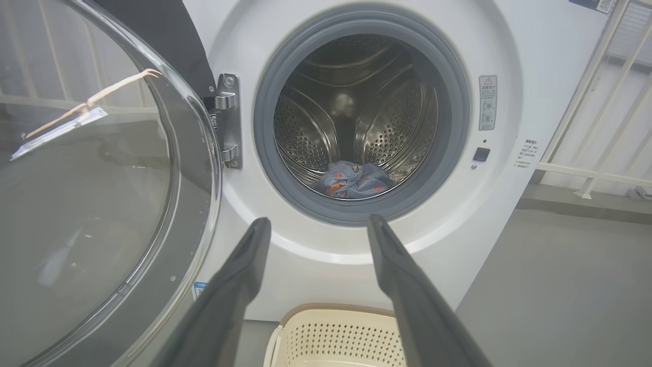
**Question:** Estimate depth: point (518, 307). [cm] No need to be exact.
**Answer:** 73 centimeters

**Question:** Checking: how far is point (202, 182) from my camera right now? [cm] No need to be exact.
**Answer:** 24 centimeters

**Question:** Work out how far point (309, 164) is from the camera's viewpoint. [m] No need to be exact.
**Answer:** 0.78 meters

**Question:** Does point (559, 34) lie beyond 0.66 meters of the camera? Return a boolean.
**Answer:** false

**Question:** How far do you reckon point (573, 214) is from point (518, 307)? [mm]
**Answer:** 1010 millimeters

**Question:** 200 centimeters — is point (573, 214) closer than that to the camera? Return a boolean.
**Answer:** true

